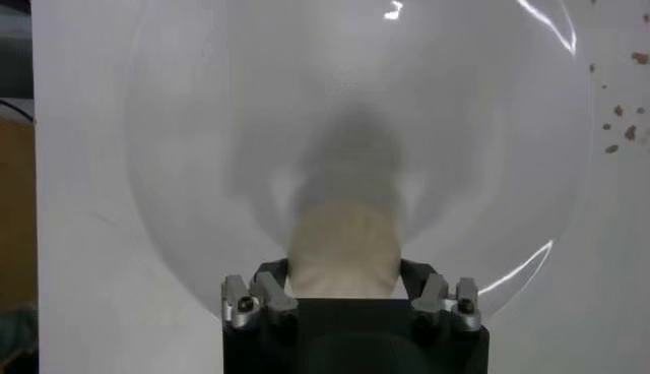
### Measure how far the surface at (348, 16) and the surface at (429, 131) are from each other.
100 millimeters

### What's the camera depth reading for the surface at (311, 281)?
226 millimeters

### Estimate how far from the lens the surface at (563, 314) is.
269 millimeters

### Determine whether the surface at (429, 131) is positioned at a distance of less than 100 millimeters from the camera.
No

